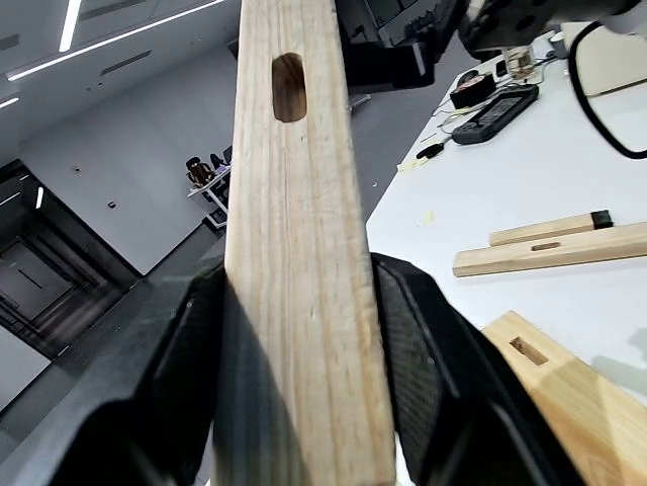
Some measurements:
How far does the leg @ <293, 203> lie from the point of view of this shot?
A. 43mm B. 91mm
Answer:
B
From the leg @ <293, 203>, how far is the surface at <355, 385>?
A. 13mm B. 52mm C. 26mm
Answer:
B
For this image, determine the depth of the surface at <253, 211>.
A. 22mm B. 45mm C. 92mm
Answer:
C
In this picture, how far from the camera is the surface at <406, 329>?
A. 64mm B. 90mm
Answer:
A
Is the surface at <297, 298> nearer than 200mm to the camera or not?
A. No B. Yes
Answer:
B
Along the optical axis, what's the offset from the surface at <306, 144> to the surface at <589, 431>?
A. 140mm B. 83mm
Answer:
A
Give the depth of the surface at <264, 357> relative to the camera.
A. 74mm B. 50mm
Answer:
A
